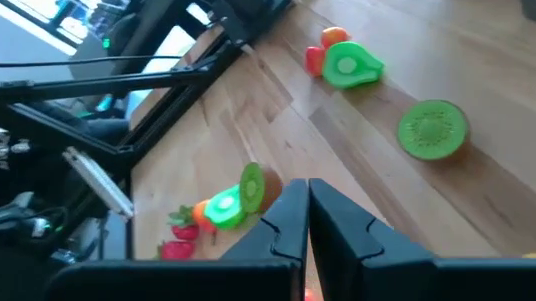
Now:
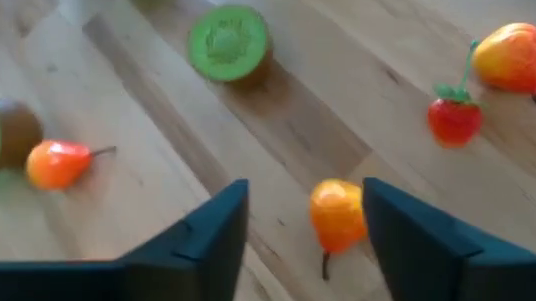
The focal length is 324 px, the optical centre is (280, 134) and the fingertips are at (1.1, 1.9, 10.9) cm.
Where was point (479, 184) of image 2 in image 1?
out of view
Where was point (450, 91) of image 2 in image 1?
out of view
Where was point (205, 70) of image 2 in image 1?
[412, 151]
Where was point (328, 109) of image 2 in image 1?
[530, 189]
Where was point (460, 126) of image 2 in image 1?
out of view
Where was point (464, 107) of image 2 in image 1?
out of view
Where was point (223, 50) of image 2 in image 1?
[427, 135]
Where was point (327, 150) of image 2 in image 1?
[531, 227]
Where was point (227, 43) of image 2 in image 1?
[431, 130]
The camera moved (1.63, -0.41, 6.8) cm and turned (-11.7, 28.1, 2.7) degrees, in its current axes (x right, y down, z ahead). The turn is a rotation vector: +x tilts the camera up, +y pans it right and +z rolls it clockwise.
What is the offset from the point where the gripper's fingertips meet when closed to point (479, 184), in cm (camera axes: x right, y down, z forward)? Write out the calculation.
Same point in image 1: out of view, so can't triangulate
Depth ≈ 16.5 cm
Right of the camera = (x - centre x) * depth / focal length = (479 - 280) * 16.5 / 324 = 10.1 cm
Down from the camera = (y - centre y) * depth / focal length = (184 - 134) * 16.5 / 324 = 2.5 cm
Offset = (right, down, depth) - fingertips = (10.1, 2.5, 16.5) - (1.1, 1.9, 10.9) = (9.0, 0.6, 5.6) cm
Would the fingertips close on that exact spot? no
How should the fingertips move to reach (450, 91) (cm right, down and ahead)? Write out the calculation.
Same point in image 1: out of view, so can't triangulate
Depth ≈ 16.7 cm
Right of the camera = (x - centre x) * depth / focal length = (450 - 280) * 16.7 / 324 = 8.8 cm
Down from the camera = (y - centre y) * depth / focal length = (91 - 134) * 16.7 / 324 = -2.2 cm
Offset = (right, down, depth) - fingertips = (8.8, -2.2, 16.7) - (1.1, 1.9, 10.9) = (7.7, -4.1, 5.8) cm
Would the fingertips close on that exact spot? no
